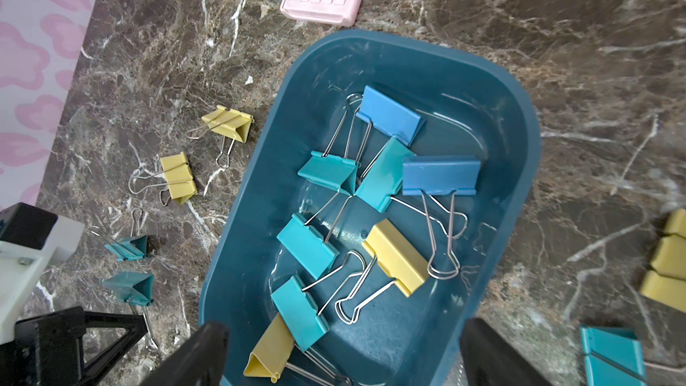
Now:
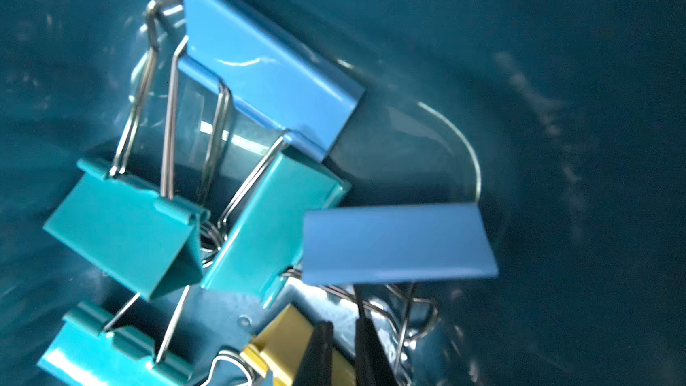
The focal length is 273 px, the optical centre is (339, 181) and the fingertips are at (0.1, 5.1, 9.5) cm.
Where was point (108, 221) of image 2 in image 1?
[320, 167]
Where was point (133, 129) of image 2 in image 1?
[333, 141]
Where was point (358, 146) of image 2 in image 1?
[428, 143]
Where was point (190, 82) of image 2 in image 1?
[359, 120]
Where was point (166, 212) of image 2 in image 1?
[345, 162]
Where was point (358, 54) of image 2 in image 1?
[422, 106]
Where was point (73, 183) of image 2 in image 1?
[308, 159]
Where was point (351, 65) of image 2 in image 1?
[421, 110]
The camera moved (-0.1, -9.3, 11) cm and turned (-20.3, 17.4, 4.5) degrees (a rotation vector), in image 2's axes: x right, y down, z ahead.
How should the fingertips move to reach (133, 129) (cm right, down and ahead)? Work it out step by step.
Match in image 1: (333, 141)
Lens distortion: small
Without the rotation = (333, 141) rotated by (20.3, -17.4, -4.5) degrees = (231, 29)
Parallax in y = 29 − 129 = -100 px
Pixels from centre = 29 − 181 = -152 px
Depth = (focal length × move down − pixels from centre × move ahead) ÷ parallax = (273 × (-9.3) − (-152) × 11) ÷ (-100) = (-2538.9 − (-1672)) ÷ (-100) = -866.9 ÷ (-100) = 8.7 cm
Right of the camera = (x − centre x) × depth ÷ focal length = (133 − 339) × 8.7 ÷ 273 = -6.6 cm
Down from the camera = (y − centre y) × depth ÷ focal length = (129 − 181) × 8.7 ÷ 273 = -1.7 cm
From the fingertips = (right, down, depth) − fingertips = (-6.6, -1.7, 8.7) − (0.1, 5.1, 9.5) = (-6.7, -6.8, -0.8) cm
Between the fingers? no
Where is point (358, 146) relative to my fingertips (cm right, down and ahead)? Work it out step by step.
Match in image 1: (428, 143)
Lens distortion: small
Without the rotation = (428, 143) rotated by (20.3, -17.4, -4.5) degrees = (339, 35)
Parallax in y = 35 − 146 = -111 px
Pixels from centre = 35 − 181 = -146 px
Depth = (focal length × move down − pixels from centre × move ahead) ÷ parallax = (273 × (-9.3) − (-146) × 11) ÷ (-111) = (-2538.9 − (-1606)) ÷ (-111) = -932.9 ÷ (-111) = 8.4 cm
Right of the camera = (x − centre x) × depth ÷ focal length = (358 − 339) × 8.4 ÷ 273 = 0.6 cm
Down from the camera = (y − centre y) × depth ÷ focal length = (146 − 181) × 8.4 ÷ 273 = -1.1 cm
From the fingertips = (right, down, depth) − fingertips = (0.6, -1.1, 8.4) − (0.1, 5.1, 9.5) = (0.5, -6.2, -1.1) cm
Between the fingers? no
